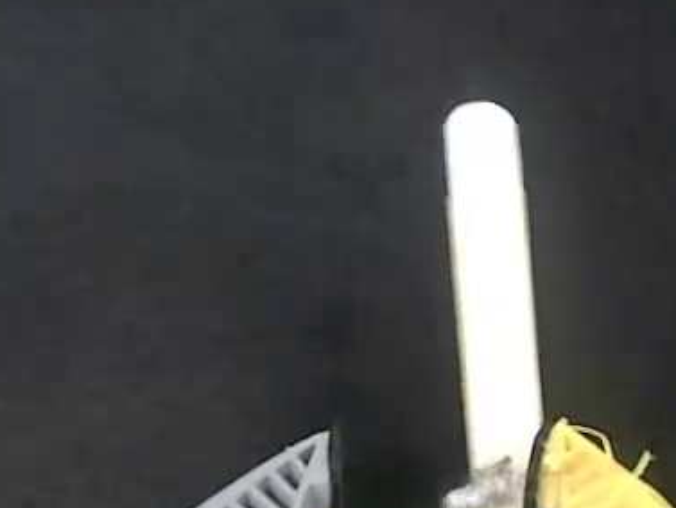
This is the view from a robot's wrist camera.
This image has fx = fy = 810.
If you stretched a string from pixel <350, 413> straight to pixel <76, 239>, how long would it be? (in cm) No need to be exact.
About 7 centimetres, straight-line.
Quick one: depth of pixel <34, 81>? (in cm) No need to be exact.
20 centimetres.
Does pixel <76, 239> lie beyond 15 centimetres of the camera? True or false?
true
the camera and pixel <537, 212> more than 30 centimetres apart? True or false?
false
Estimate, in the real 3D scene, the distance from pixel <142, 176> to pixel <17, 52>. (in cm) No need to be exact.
~4 centimetres
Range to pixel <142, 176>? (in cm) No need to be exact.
It's about 20 centimetres away.
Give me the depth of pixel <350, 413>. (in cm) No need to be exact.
That's 19 centimetres.
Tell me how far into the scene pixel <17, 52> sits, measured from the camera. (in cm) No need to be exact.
Around 20 centimetres.
